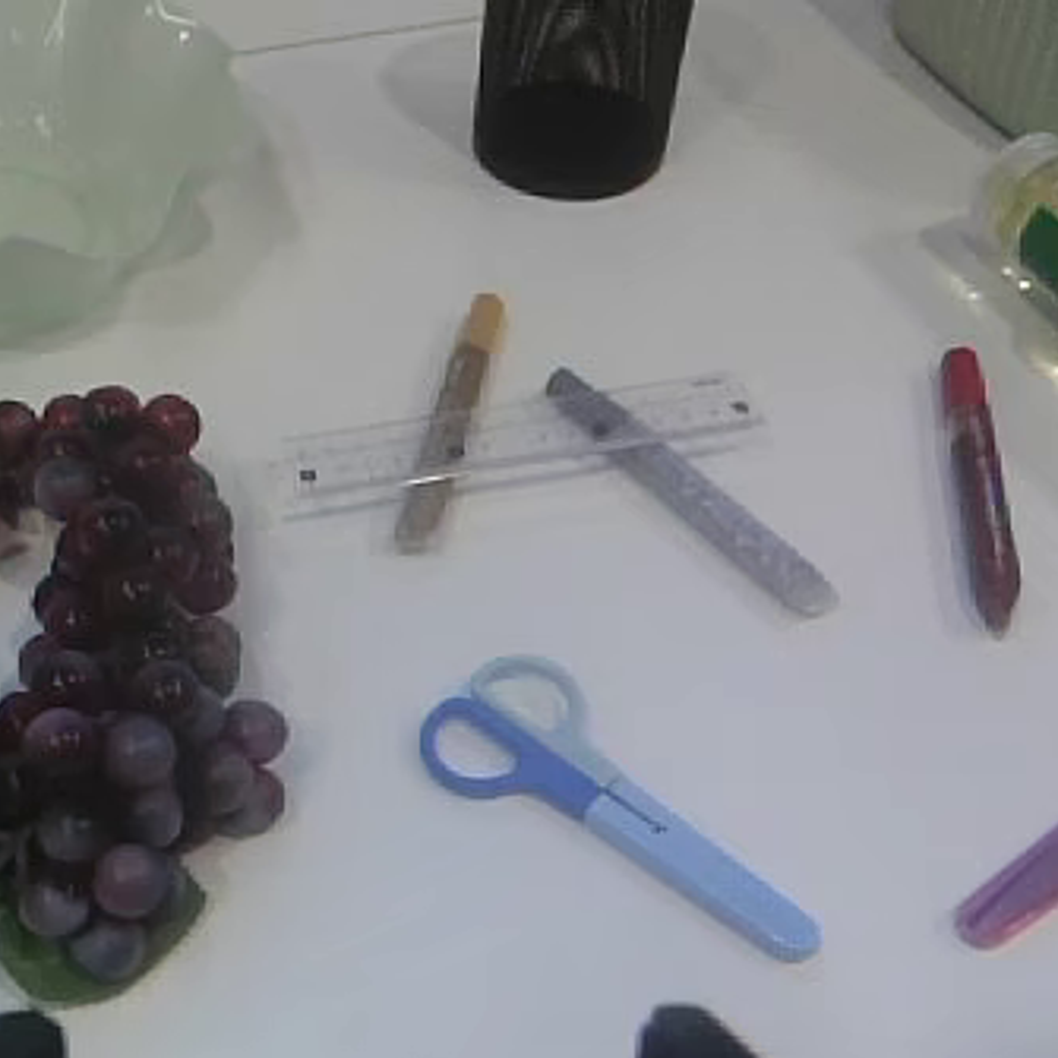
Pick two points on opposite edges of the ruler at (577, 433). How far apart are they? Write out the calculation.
Physical size ≈ 16.4 cm
Endpoints: (283, 479), (754, 406)
Size in the image = √((754 − 283)² + (479 − 406)²) = 477 px
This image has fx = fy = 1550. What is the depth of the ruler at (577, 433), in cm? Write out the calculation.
Distance from the camera = focal length × physical size ÷ size in the image = 1550 × 16.4 ÷ 477 = 53.3 cm
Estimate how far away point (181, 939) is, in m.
0.409
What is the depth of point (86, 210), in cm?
61.8
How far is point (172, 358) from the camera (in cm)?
56.5
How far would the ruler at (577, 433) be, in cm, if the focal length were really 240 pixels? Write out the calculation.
Distance from the camera = focal length × physical size ÷ size in the image = 240 × 16.4 ÷ 477 = 8.3 cm
